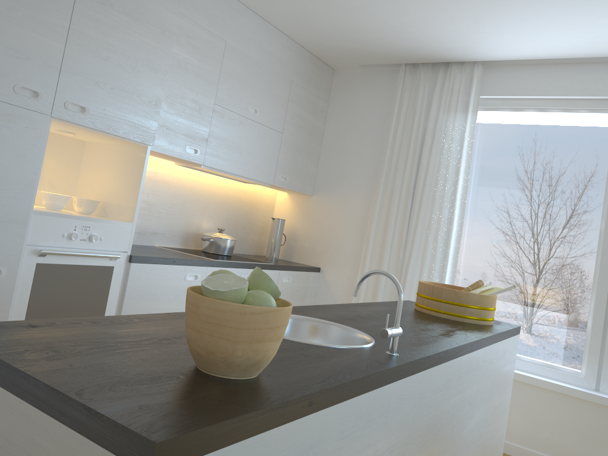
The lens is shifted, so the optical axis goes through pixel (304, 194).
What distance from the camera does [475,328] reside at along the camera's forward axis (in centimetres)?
224

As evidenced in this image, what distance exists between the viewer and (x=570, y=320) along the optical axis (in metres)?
3.51

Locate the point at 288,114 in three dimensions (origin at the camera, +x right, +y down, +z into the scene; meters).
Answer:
(-0.13, -0.64, 4.20)

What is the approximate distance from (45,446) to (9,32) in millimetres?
1946

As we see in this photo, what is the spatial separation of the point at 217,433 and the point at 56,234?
202cm

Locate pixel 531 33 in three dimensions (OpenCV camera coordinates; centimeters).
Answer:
(144, -102, 331)

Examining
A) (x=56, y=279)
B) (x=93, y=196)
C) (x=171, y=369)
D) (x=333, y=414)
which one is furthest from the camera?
(x=93, y=196)

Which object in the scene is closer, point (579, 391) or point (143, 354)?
point (143, 354)

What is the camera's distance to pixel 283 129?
4168mm

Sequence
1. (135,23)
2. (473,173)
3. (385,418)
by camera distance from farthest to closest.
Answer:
1. (473,173)
2. (135,23)
3. (385,418)

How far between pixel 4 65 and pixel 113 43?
55cm

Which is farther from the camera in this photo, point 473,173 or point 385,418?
point 473,173

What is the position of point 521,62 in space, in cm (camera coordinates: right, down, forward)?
(159, -97, 384)

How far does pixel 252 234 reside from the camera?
4.61 m

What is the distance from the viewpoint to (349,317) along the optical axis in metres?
1.94

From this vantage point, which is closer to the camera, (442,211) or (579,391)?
(579,391)

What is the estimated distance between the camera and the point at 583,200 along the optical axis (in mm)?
3584

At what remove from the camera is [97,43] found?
2.51 m

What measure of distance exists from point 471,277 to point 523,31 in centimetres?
175

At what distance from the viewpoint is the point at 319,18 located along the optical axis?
12.0 ft

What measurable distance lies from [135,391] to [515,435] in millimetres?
3430

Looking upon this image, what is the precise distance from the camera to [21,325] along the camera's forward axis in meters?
1.06

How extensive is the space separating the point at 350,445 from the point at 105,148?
2435 mm
